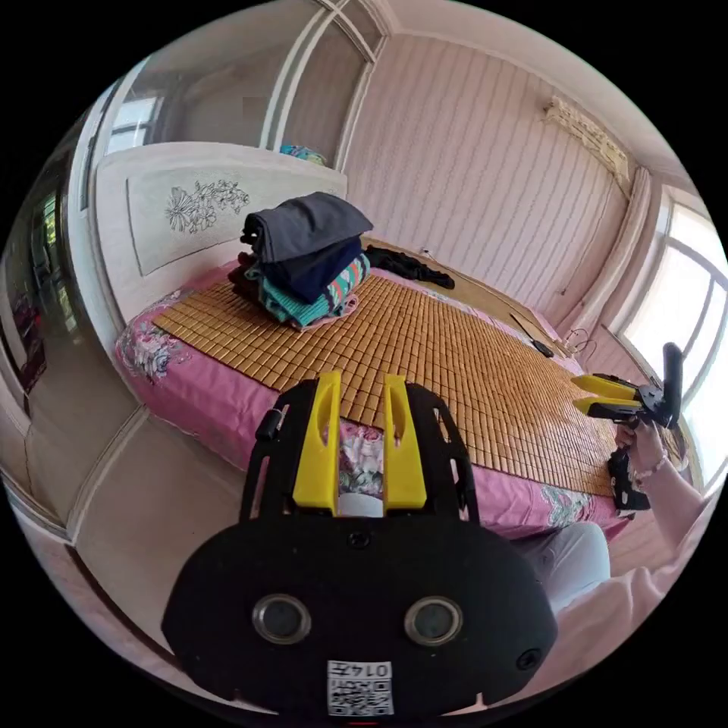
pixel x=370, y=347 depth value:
0.542 meters
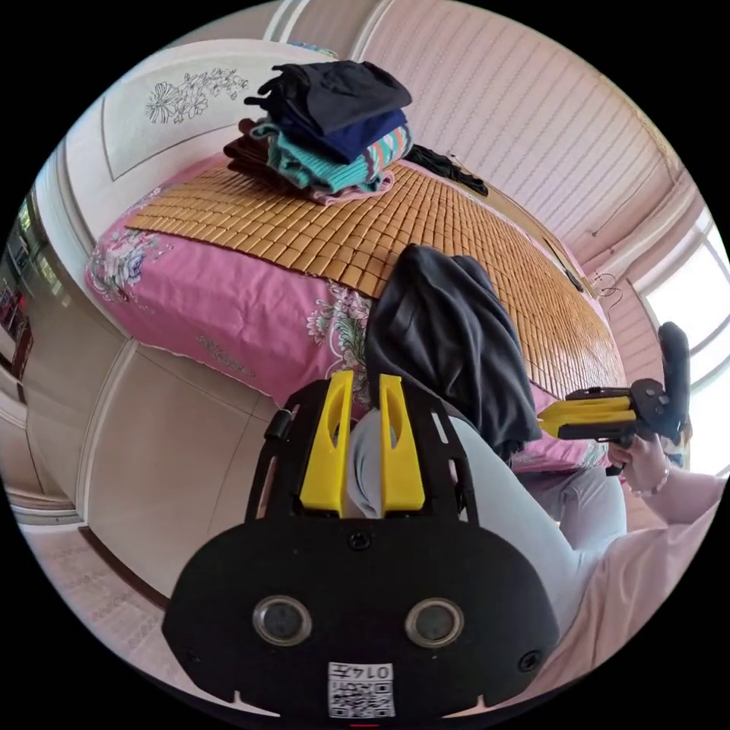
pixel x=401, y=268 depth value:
0.270 meters
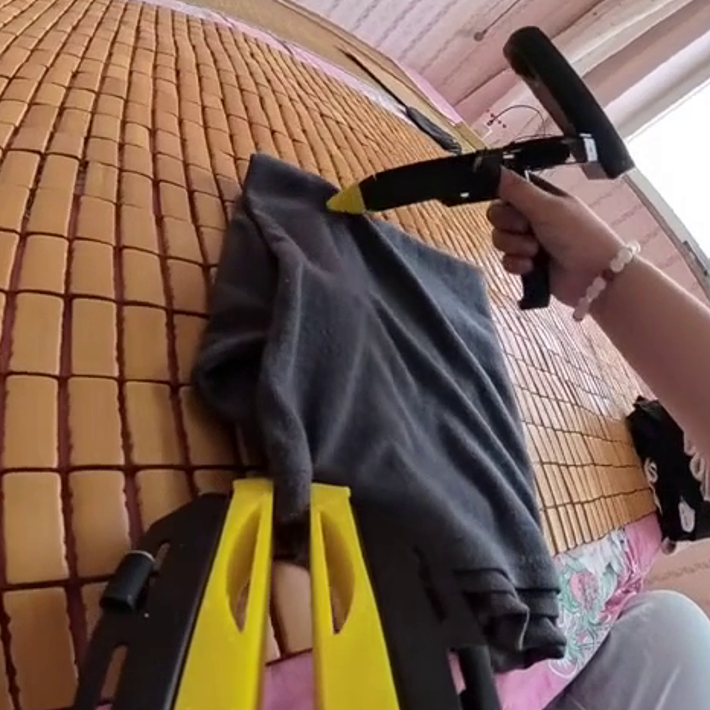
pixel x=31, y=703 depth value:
0.067 meters
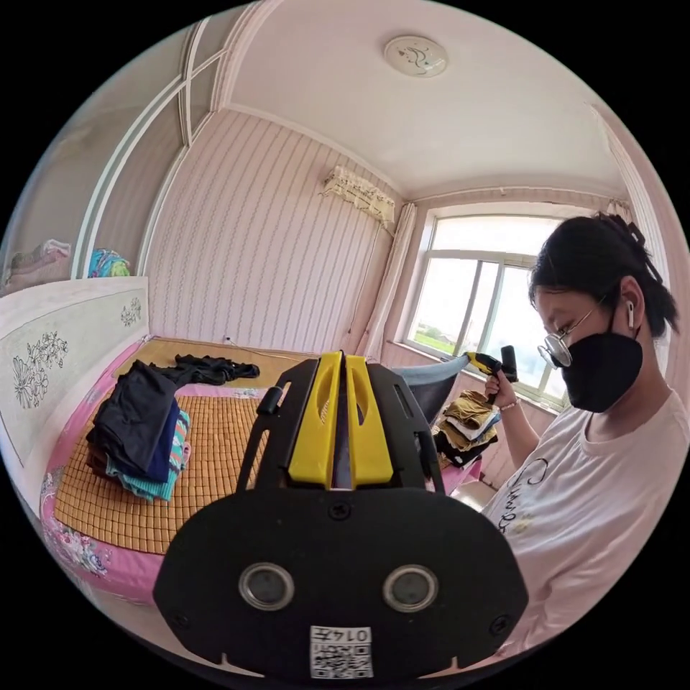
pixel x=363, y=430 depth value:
0.075 meters
